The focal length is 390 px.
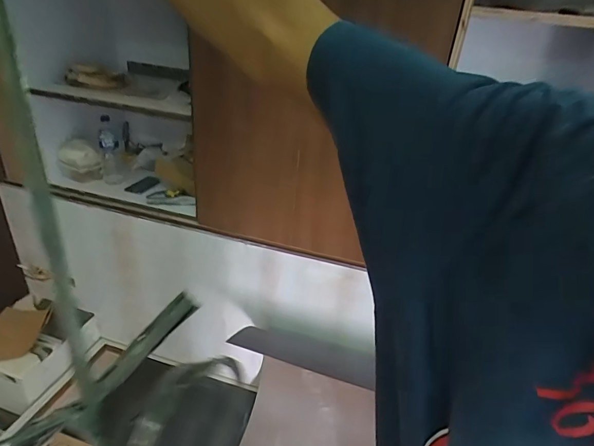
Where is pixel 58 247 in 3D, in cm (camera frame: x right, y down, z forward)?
(-92.2, 9.6, 150.2)

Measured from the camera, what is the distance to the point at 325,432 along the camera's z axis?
1.405m

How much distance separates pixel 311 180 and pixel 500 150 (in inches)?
37.78

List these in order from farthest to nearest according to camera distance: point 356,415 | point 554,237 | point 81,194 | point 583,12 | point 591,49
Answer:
1. point 81,194
2. point 356,415
3. point 591,49
4. point 583,12
5. point 554,237

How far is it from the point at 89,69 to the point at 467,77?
1313 millimetres

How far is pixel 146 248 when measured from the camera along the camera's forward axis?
1.282 metres

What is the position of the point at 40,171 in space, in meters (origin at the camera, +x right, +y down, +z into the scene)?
(-0.916, -0.185, 1.388)

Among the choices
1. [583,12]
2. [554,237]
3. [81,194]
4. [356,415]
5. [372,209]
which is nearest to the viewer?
[554,237]

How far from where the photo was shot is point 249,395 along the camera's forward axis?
1495mm

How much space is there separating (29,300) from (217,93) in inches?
51.71

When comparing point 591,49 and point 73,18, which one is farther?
point 73,18

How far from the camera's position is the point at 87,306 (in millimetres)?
1633

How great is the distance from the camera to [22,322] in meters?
1.515

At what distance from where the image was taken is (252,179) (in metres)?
1.208

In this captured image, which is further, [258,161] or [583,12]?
[258,161]

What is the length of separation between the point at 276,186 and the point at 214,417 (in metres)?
0.900

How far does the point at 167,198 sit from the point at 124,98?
1.140ft

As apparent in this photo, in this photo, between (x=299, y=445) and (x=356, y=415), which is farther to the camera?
(x=299, y=445)

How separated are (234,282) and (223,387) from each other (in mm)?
485

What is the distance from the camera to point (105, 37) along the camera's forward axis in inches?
58.85

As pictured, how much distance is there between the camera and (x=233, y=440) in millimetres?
1401

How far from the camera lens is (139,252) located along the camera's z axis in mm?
1293

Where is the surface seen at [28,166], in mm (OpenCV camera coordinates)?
(-962, -201, 1388)
